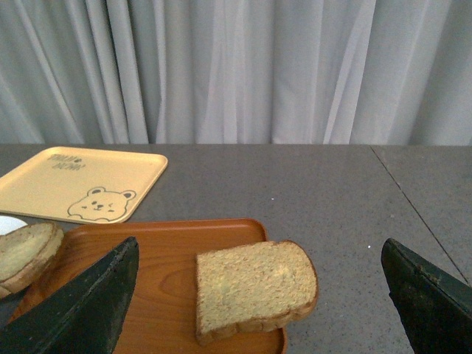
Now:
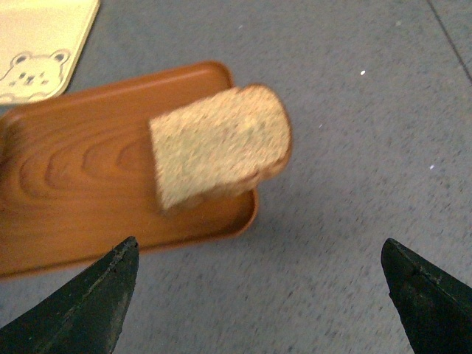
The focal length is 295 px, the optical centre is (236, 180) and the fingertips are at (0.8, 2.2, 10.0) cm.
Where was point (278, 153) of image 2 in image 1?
[307, 297]
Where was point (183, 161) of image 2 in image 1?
[223, 292]
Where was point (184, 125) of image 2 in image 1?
[227, 263]
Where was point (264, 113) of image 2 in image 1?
[295, 264]
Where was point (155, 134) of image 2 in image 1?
[201, 267]
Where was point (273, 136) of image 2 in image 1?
[303, 283]
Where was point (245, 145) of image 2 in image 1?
[279, 287]
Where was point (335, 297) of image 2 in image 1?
out of view
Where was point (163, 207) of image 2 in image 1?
[202, 331]
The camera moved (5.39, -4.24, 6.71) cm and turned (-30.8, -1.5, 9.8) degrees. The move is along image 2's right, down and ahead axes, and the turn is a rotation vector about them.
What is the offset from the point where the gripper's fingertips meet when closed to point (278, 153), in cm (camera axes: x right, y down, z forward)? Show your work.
In image 1: (307, 297)
Lens distortion: small
Without the rotation = (307, 297) rotated by (30.8, 1.5, -9.8) degrees = (316, 120)
Parallax in x = 316 - 278 = 38 px
Pixels from centre = 316 - 236 = 80 px
Depth = (focal length × move right - pixels from centre × move ahead) / parallax = (295 × 5.39 - 80 × 6.71) / 38 = (1590.05 - 536.8) / 38 = 1053.25 / 38 = 27.7 cm
Right of the camera = (x - centre x) × depth / focal length = (278 - 236) × 27.7 / 295 = 3.9 cm
Down from the camera = (y - centre y) × depth / focal length = (153 - 180) × 27.7 / 295 = -2.5 cm
From the fingertips = (right, down, depth) - fingertips = (3.9, -2.5, 27.7) - (0.8, 2.2, 10.0) = (3.1, -4.7, 17.7) cm
Is that point where the fingertips would close? no
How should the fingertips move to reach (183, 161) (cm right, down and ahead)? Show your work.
In image 1: (223, 292)
Lens distortion: small
Without the rotation = (223, 292) rotated by (30.8, 1.5, -9.8) degrees = (236, 129)
Parallax in x = 236 - 183 = 53 px
Pixels from centre = 236 - 236 = 0 px
Depth = (focal length × move right - pixels from centre × move ahead) / parallax = (295 × 5.39 - 0 × 6.71) / 53 = (1590.05 - 0) / 53 = 1590.05 / 53 = 30.0 cm
Right of the camera = (x - centre x) × depth / focal length = (183 - 236) × 30.0 / 295 = -5.4 cm
Down from the camera = (y - centre y) × depth / focal length = (161 - 180) × 30.0 / 295 = -1.9 cm
From the fingertips = (right, down, depth) - fingertips = (-5.4, -1.9, 30.0) - (0.8, 2.2, 10.0) = (-6.2, -4.1, 20.0) cm
Is that point where the fingertips would close? no
